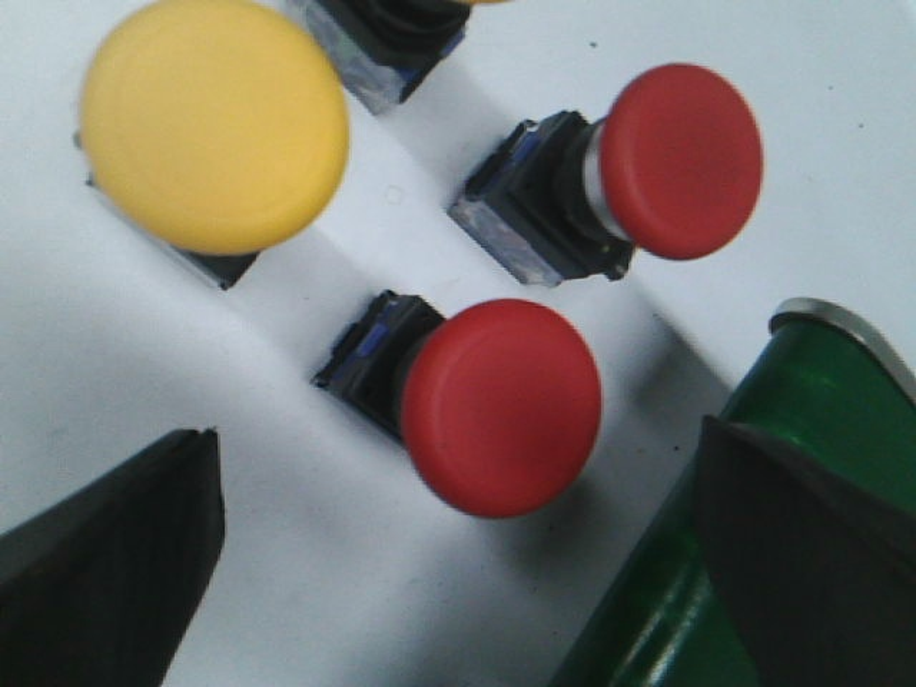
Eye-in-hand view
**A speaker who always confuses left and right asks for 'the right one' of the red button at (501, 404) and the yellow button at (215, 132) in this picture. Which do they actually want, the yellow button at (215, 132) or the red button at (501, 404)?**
The yellow button

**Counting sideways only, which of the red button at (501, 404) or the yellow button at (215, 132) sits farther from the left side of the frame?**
The red button

